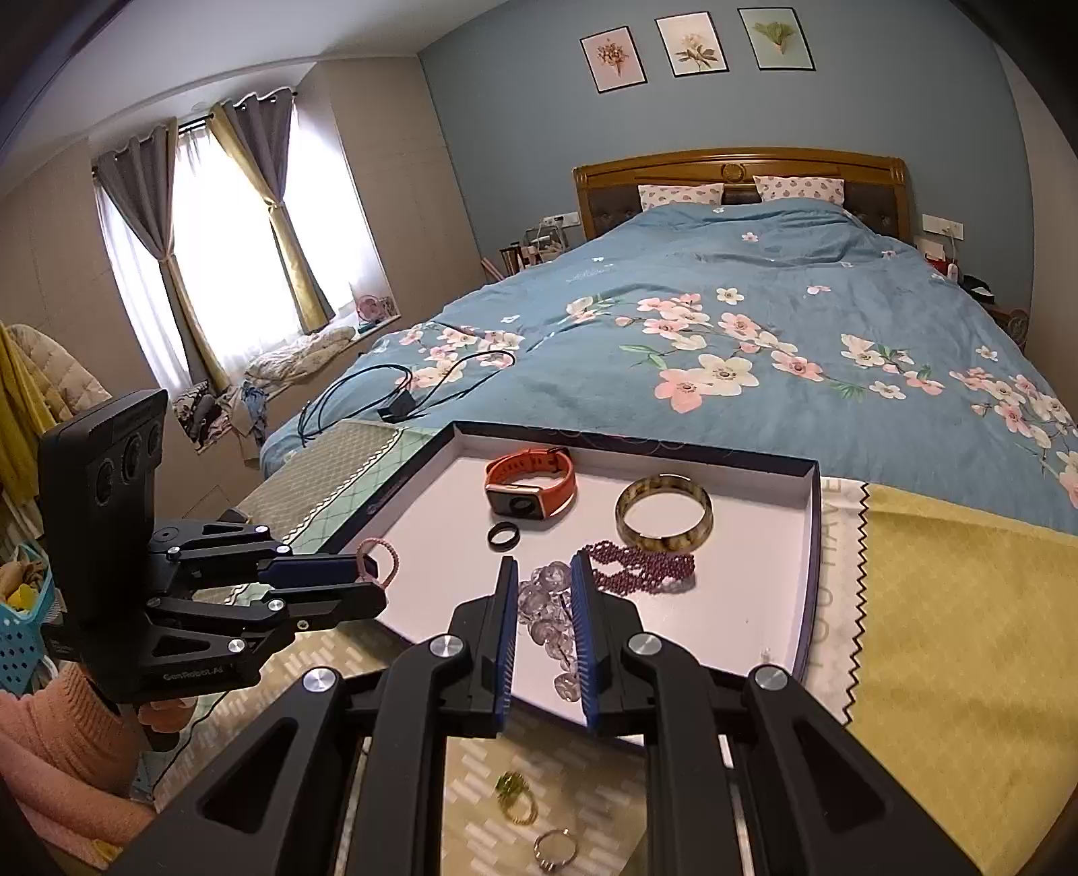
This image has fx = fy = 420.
toward the watch, the camera-relative depth direction for the tray at (750, 606): farther
The watch sits, compared with the tray at (750, 606), to the left in the photo.
